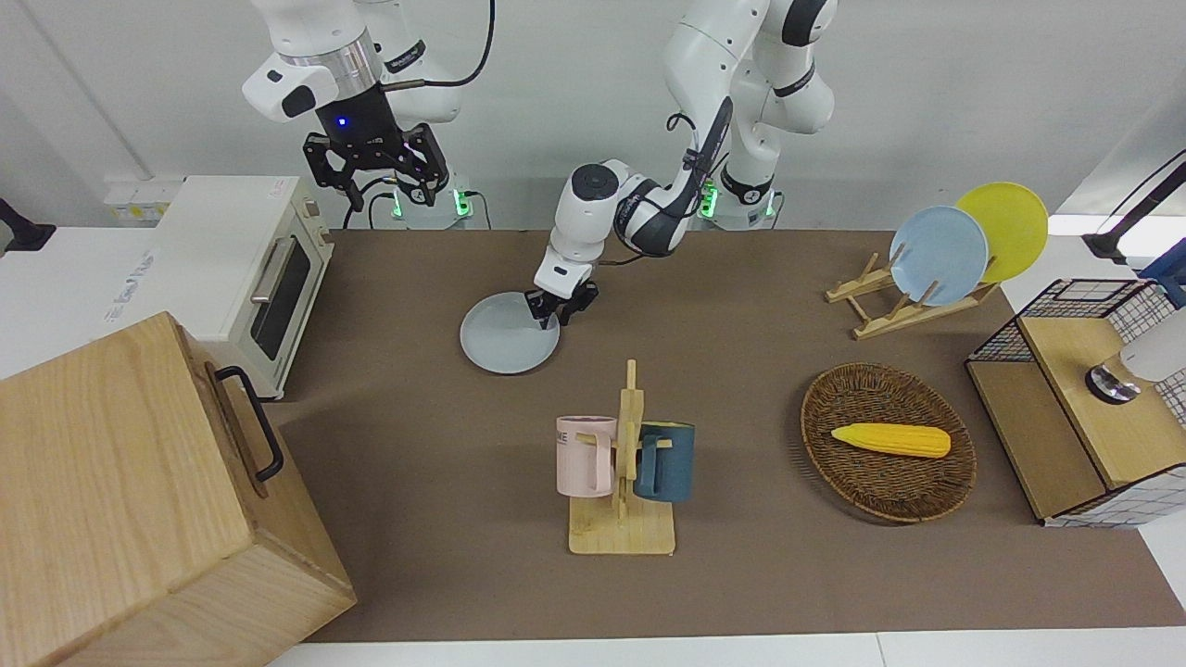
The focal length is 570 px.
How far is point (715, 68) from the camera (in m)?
0.814
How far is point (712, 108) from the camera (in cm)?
82.9
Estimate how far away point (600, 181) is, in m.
0.820
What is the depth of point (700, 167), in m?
0.852
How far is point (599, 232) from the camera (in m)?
0.857
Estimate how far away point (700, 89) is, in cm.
82.2
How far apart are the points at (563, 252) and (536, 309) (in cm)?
16.6
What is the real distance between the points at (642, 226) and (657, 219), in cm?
2.6
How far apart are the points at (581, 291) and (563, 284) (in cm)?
9.4
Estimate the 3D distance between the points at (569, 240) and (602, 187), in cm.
10.1
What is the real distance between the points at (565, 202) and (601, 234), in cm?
7.6
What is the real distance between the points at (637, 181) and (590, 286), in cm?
23.1
